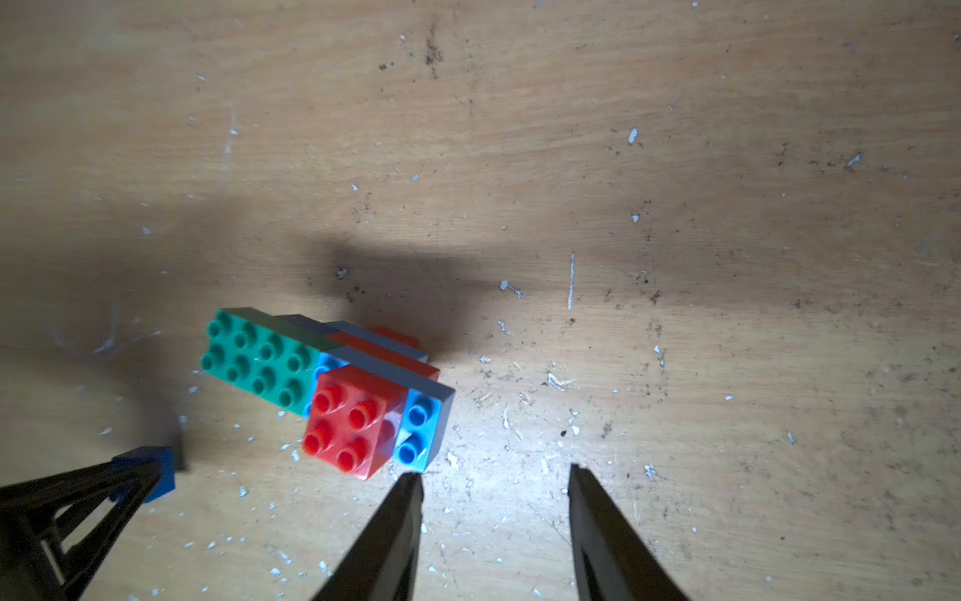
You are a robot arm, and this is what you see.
**Question:** If the gripper were to line up with the green brick @ 262,353, would it shift left or right? Reply in plain English.
**Answer:** I'd say left.

**Question:** How far does the TCP still need to travel forward to reach the level of the green brick @ 262,353, in centimeters? Reply in plain English.
**Answer:** Looks like 6.6 centimetres.

